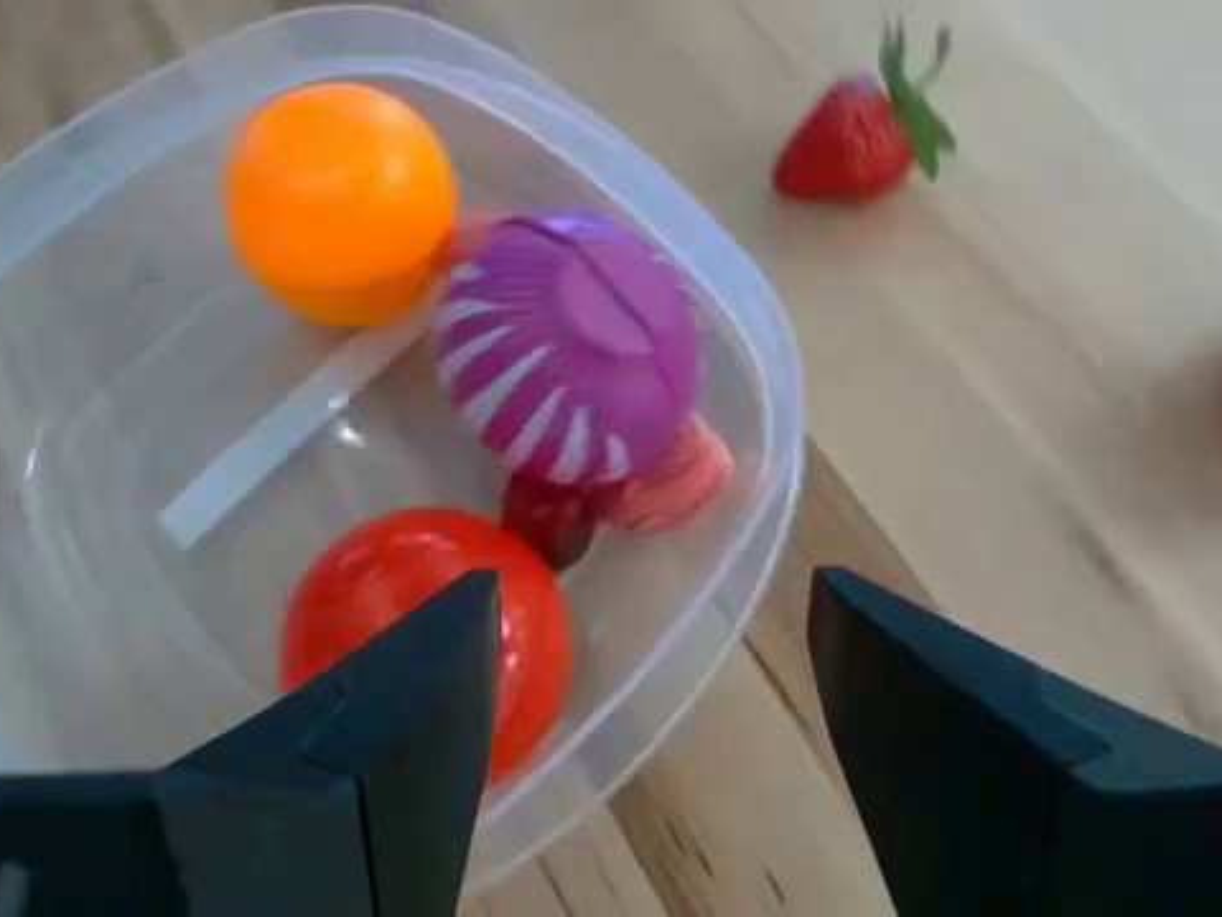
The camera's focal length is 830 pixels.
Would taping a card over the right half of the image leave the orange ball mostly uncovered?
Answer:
Yes.
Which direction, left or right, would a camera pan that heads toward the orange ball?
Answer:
Left.
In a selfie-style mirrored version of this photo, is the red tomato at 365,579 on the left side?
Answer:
No.
